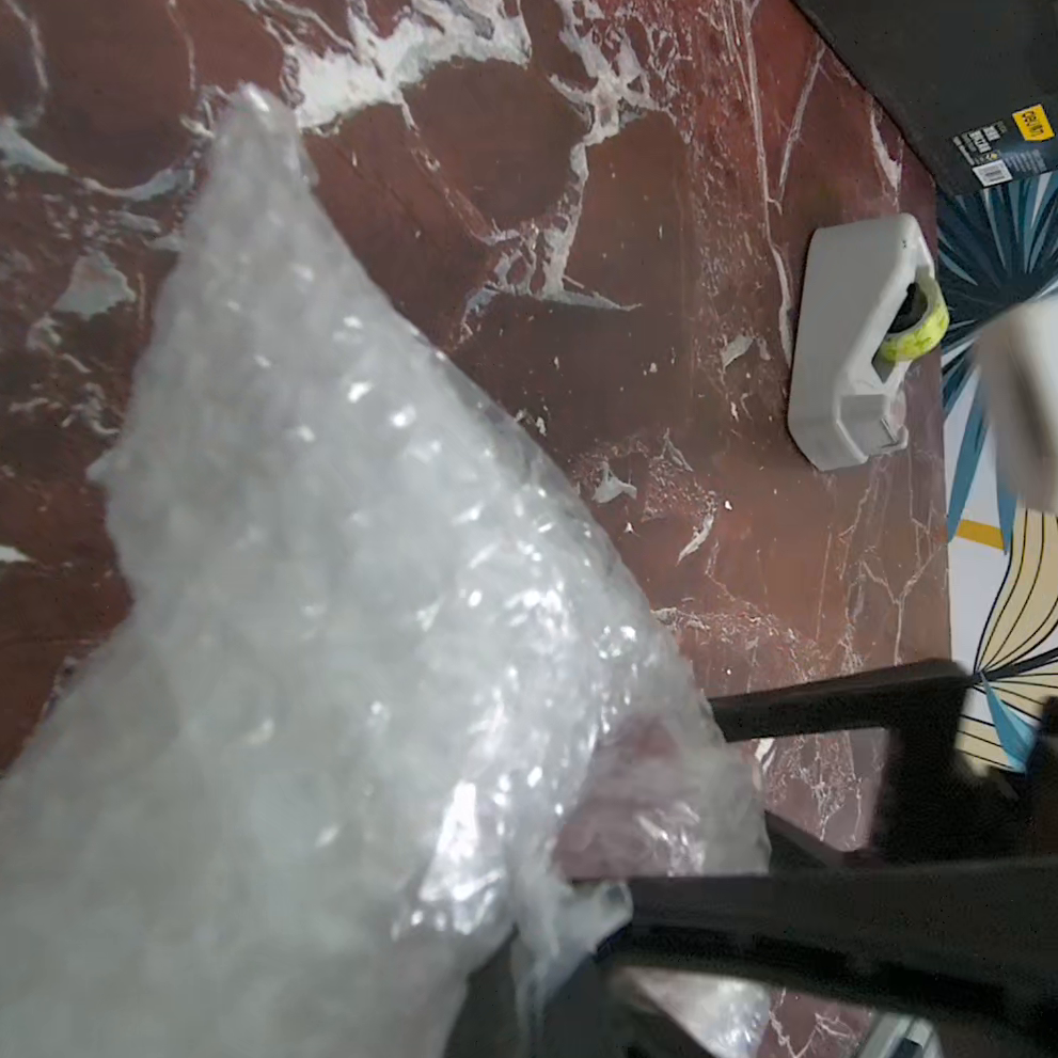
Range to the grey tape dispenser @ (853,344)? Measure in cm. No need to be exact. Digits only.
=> 35
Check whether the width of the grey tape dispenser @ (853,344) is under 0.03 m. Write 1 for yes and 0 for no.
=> 0
